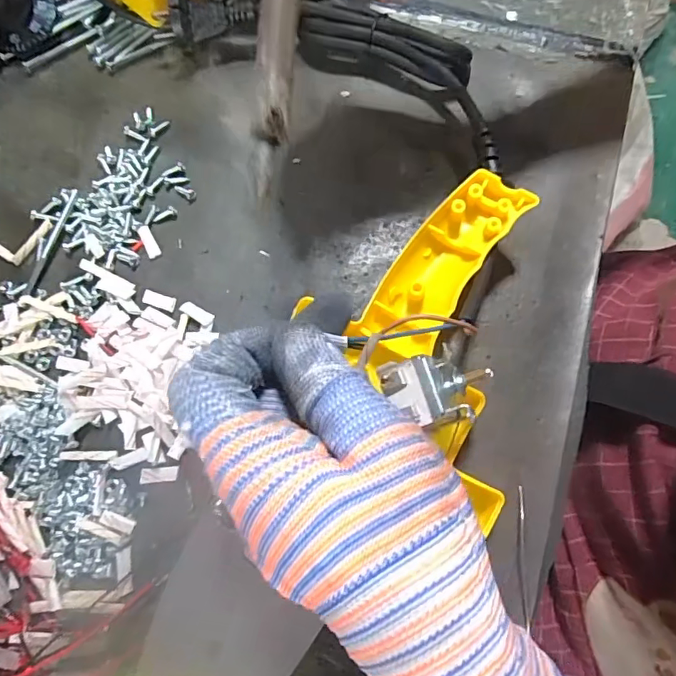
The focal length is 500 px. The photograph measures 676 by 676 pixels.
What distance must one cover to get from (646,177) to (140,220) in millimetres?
1086

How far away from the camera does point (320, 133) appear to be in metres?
0.302

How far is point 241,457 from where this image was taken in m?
0.139

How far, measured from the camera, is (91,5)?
0.328 metres

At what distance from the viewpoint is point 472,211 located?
0.256m

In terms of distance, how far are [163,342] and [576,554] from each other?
0.287 meters

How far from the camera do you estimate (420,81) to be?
0.304 meters

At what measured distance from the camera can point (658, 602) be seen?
27.6 centimetres

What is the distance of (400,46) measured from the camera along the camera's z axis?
11.66 inches

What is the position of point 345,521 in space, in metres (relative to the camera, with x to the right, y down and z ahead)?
(0.002, 0.047, 0.127)

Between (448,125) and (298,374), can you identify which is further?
(448,125)

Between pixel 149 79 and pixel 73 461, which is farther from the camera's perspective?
pixel 149 79

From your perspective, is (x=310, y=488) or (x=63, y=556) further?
(x=63, y=556)

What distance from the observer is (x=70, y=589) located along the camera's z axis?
0.780 ft

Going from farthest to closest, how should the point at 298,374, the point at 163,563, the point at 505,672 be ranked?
the point at 163,563, the point at 298,374, the point at 505,672

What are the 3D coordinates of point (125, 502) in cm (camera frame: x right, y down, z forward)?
(-10.4, 8.1, 24.9)

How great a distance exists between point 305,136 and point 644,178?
1002 millimetres

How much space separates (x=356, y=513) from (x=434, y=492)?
0.022 meters

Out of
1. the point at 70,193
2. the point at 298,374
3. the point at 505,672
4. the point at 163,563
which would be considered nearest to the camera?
the point at 505,672

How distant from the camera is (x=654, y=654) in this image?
29.4cm

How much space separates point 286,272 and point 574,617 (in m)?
0.279

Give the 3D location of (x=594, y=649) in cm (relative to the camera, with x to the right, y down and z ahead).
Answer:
(16.0, 19.4, 30.2)

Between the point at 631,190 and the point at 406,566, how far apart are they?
118.7 cm
